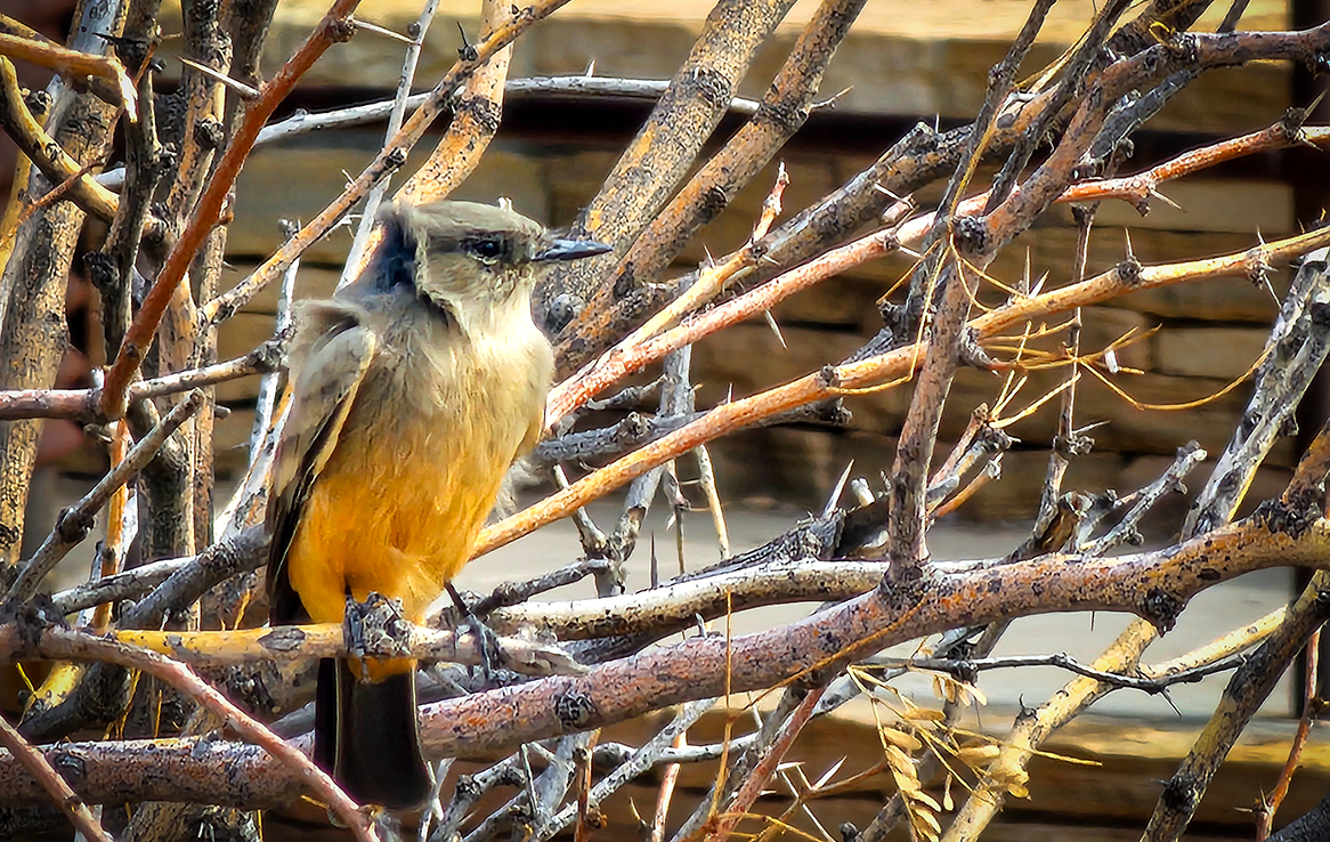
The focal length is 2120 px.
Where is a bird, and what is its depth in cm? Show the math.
Pixel: (405, 456)
Edge pixels: (330, 770), (463, 207)
Size in the image = sqrt((463 - 330)^2 + (770 - 207)^2) = 578 px
True size ≈ 16.4 cm
Distance from the camera = focal length * true size / size in the image = 2120 * 16.4 / 578 = 60.2 cm
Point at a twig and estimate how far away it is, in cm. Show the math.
Pixel: (415, 102)
Edge pixels: (102, 176), (755, 102)
Size in the image = sqrt((755 - 102)^2 + (176 - 102)^2) = 657 px
True size ≈ 22.5 cm
Distance from the camera = focal length * true size / size in the image = 2120 * 22.5 / 657 = 72.6 cm
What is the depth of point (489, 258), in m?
0.608
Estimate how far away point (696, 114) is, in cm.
70.5
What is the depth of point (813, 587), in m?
0.534
